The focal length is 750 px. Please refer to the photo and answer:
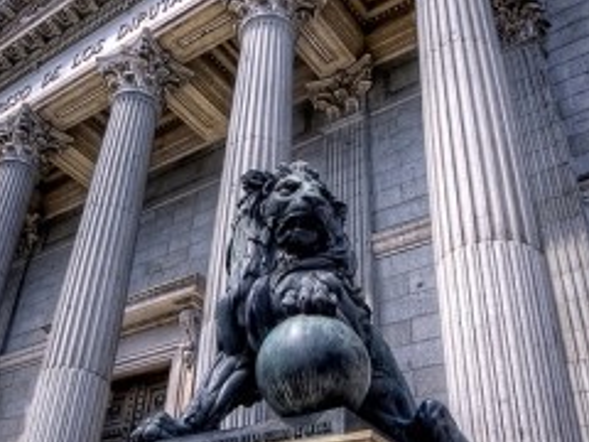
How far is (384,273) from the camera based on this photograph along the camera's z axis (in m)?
11.2

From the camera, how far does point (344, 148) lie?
12.9 metres

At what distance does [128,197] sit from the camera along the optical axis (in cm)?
1104

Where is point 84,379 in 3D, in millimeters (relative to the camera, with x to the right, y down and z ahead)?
(-2682, 1995, 9385)

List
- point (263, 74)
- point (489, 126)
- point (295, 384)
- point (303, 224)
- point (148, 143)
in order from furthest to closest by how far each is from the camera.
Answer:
1. point (148, 143)
2. point (263, 74)
3. point (489, 126)
4. point (303, 224)
5. point (295, 384)

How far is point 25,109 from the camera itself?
1418 centimetres

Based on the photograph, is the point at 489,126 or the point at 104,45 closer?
the point at 489,126

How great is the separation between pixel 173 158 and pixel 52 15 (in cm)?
394

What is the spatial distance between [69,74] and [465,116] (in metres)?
8.63

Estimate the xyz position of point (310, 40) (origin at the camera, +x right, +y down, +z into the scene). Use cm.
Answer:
(24, -317, 1309)

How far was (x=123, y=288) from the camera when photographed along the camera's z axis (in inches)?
409

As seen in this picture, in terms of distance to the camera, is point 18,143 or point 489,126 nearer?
point 489,126

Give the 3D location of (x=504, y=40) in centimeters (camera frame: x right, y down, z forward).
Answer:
(309, -272, 1145)

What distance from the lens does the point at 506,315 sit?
21.3ft

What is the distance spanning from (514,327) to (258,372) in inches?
131

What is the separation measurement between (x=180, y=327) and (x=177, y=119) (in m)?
5.01

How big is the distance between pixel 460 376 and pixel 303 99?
8653 mm

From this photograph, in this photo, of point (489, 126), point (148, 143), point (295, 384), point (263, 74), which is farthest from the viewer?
point (148, 143)

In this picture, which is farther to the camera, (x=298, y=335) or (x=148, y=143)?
(x=148, y=143)

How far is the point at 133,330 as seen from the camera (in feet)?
46.8

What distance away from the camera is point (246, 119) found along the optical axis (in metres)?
9.41

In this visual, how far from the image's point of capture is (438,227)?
24.0ft

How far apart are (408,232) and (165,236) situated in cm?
600
